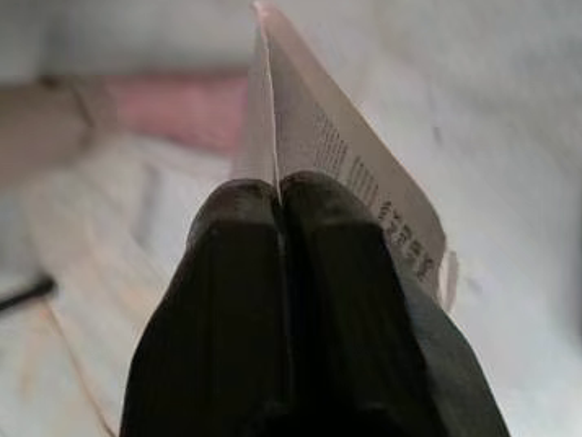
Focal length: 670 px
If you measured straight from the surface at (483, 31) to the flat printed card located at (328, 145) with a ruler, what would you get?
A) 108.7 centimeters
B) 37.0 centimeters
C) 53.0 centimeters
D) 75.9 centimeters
C) 53.0 centimeters

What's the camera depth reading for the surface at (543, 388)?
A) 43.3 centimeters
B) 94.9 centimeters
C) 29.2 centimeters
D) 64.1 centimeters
D) 64.1 centimeters

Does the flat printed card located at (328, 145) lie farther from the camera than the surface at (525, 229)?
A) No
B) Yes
A) No

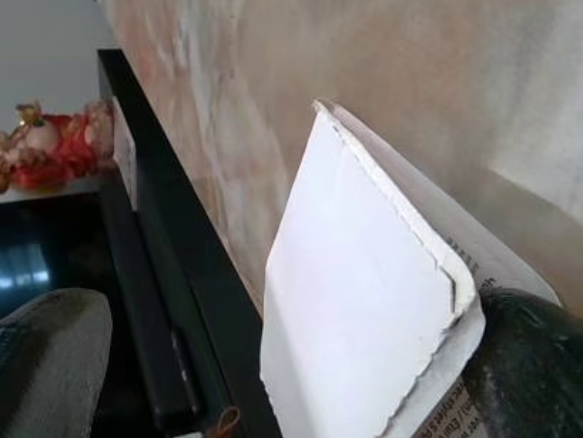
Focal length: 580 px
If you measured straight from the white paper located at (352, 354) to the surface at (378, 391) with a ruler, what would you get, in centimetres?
1.6 centimeters.

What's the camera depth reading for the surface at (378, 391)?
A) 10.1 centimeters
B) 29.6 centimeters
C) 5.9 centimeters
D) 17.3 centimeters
A) 10.1 centimeters

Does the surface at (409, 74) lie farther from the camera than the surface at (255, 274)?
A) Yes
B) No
B) No

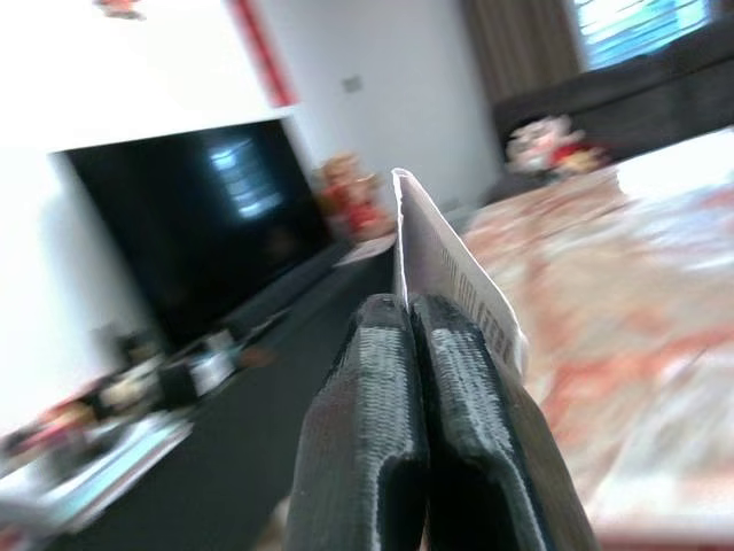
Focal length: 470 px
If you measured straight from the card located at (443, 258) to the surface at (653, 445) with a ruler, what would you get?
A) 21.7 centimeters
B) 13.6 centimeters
A) 21.7 centimeters

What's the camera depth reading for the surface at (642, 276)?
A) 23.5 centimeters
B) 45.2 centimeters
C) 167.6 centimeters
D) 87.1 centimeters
B) 45.2 centimeters

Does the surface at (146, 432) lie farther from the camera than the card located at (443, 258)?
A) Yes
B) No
A) Yes

